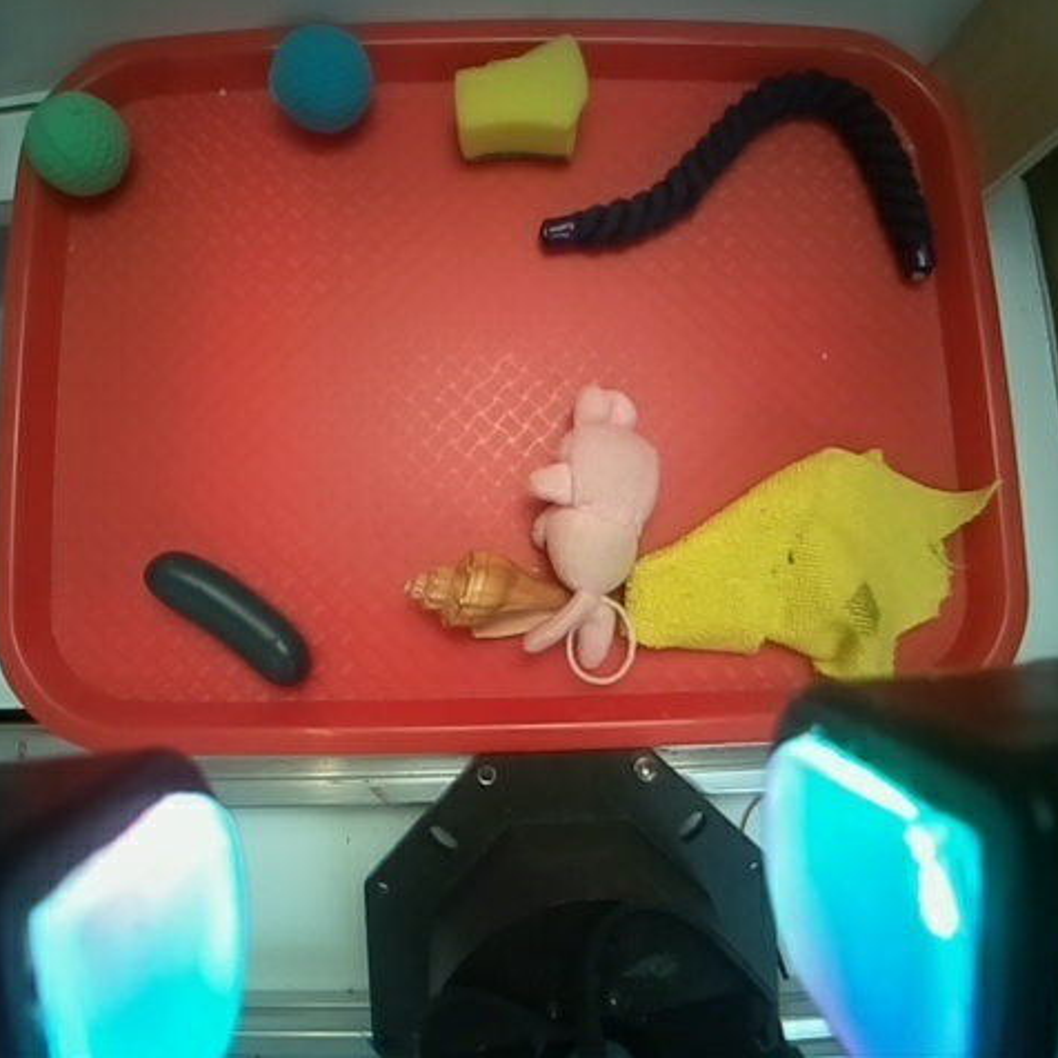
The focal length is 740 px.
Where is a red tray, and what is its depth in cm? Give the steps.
Position in the image: (283, 350)
Endpoints: (0, 398), (1002, 374)
Size in pixels = √((1002 − 0)² + (398 − 374)²) = 1002 px
True size ≈ 40.4 cm
Depth = focal length × true size ÷ size in pixels = 740 × 40.4 ÷ 1002 = 29.8 cm
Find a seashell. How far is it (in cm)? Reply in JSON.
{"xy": [483, 594], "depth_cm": 26.6}
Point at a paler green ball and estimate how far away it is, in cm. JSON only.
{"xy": [76, 143], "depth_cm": 27.8}
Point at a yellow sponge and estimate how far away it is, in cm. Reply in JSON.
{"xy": [521, 105], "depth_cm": 29.0}
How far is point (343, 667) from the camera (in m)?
0.29
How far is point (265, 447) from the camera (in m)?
0.30
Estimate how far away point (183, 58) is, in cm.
29.5
